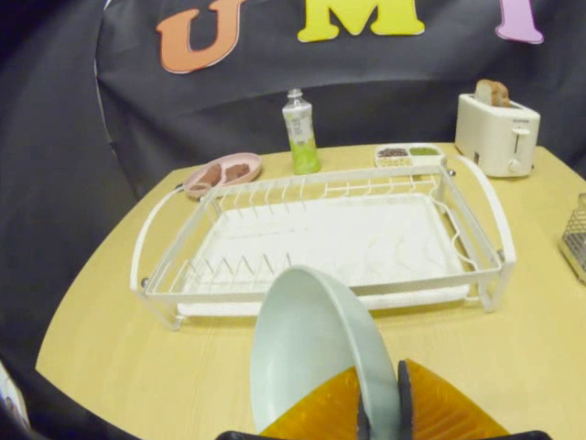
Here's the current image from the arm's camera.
**Question:** From where the camera is, is the point at 189,126 the more distant one compared to the point at 553,195?
(A) Yes
(B) No
**Answer:** A

**Question:** What depth does the camera see the point at 459,411 at?
(A) 172 millimetres
(B) 72 millimetres
(C) 47 millimetres
(D) 111 millimetres
**Answer:** B

**Question:** Of the point at 235,327 and the point at 385,413, which is a longer way from the camera?
(A) the point at 235,327
(B) the point at 385,413
**Answer:** A

